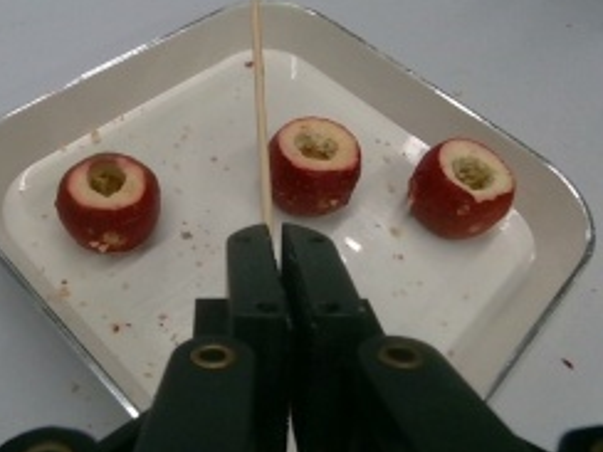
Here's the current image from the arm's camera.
Looking through the camera, the tray located at (549, 198) is about 18.8 centimetres away.
Looking through the camera, point (396, 48) is about 24.5 centimetres away.
In terms of distance to the camera, between point (297, 137) and point (357, 386) the larger belongs to point (297, 137).
The segment joining point (436, 342) and the tray located at (549, 198) has a length of 6.6 centimetres.
In the comparison between point (201, 398) and point (315, 13), the closer to the camera is point (201, 398).
Point (552, 243) and point (436, 342) differ in depth, and the closer of them is point (436, 342).
Going straight from point (552, 243) to point (396, 48) covers 11.0 centimetres.
The vector from point (297, 137) to point (315, 13) has a length of 7.0 centimetres.
